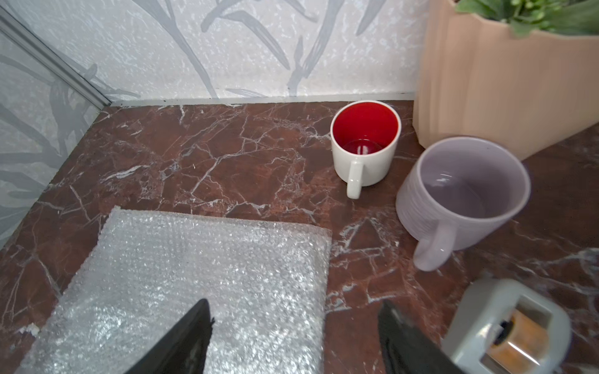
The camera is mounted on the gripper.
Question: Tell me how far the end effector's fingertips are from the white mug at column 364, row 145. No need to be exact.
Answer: Approximately 29 centimetres

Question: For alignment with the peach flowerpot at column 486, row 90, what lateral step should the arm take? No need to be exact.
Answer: Right: 17 centimetres

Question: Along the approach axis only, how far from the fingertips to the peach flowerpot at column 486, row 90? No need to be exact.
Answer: Approximately 14 centimetres

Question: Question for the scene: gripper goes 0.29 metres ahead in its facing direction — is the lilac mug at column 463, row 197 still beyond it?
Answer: No

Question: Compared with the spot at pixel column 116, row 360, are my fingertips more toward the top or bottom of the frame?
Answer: Top

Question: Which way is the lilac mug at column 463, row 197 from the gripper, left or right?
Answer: Right

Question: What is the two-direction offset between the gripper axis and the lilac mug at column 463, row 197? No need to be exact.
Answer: Right: 22 centimetres, down: 5 centimetres

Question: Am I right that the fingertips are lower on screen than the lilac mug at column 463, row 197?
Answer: Yes

